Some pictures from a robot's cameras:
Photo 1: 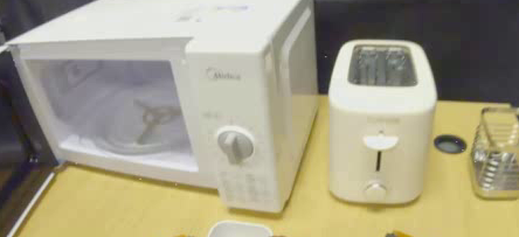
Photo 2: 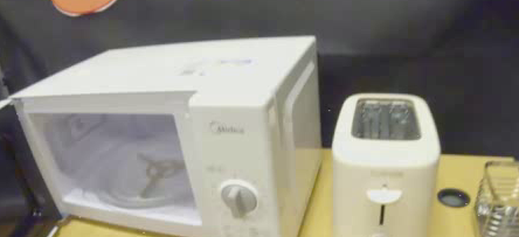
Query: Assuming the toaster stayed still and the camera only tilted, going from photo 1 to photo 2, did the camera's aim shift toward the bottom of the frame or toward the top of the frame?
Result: Toward the top of the frame
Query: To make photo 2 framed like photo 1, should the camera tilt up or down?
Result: Down
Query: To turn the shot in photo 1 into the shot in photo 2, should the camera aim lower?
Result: No
